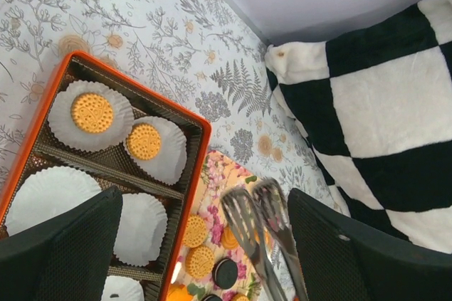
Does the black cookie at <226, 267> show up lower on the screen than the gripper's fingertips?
Yes.
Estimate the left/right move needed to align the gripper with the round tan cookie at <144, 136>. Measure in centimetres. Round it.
Left 8 cm.
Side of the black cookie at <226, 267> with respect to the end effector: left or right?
Right.
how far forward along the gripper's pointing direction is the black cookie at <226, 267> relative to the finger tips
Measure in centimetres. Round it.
9 cm.
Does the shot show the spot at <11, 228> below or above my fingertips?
Below.
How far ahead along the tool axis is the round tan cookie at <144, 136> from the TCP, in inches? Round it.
8 in.
